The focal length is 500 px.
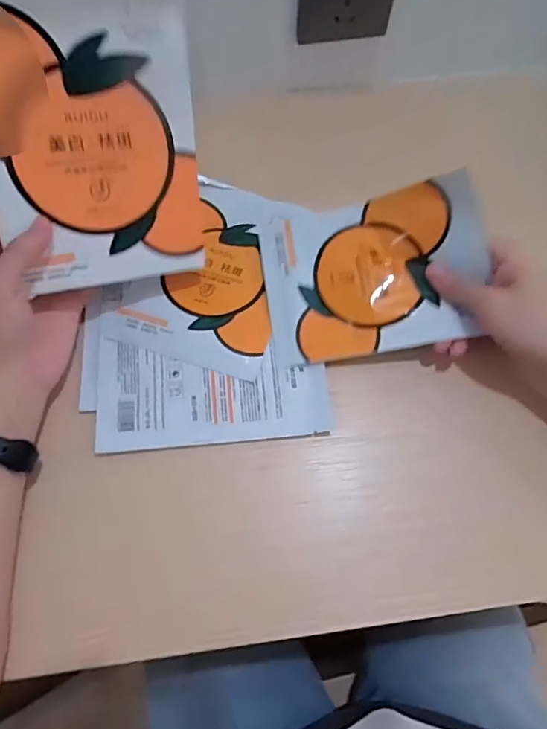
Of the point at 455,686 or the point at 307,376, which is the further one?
the point at 455,686

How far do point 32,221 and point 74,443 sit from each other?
0.18 metres

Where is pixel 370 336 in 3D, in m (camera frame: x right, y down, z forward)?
(0.075, -0.022, 0.392)

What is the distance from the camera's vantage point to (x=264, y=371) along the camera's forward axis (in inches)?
15.46

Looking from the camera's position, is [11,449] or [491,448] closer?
[11,449]

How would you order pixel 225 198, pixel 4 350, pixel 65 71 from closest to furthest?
pixel 65 71 < pixel 4 350 < pixel 225 198

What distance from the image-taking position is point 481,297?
364 mm

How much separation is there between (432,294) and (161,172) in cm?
22.3

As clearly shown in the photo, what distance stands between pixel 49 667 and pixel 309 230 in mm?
382

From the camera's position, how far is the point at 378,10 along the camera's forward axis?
446 millimetres

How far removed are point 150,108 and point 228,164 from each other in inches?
7.63

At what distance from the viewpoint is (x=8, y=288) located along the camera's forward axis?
1.076 feet

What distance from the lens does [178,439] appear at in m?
0.38

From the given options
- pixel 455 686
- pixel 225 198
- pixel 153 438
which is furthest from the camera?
pixel 455 686

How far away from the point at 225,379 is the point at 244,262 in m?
0.11

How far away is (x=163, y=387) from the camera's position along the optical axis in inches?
15.20

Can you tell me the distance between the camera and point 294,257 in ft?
1.36

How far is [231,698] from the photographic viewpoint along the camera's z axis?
491 mm

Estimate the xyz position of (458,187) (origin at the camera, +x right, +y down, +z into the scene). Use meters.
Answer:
(0.135, -0.131, 0.367)

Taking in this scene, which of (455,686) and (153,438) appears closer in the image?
(153,438)

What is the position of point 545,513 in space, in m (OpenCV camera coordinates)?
(0.208, 0.114, 0.390)

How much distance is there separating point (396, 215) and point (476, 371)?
0.15 metres

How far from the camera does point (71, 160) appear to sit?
32.3 centimetres
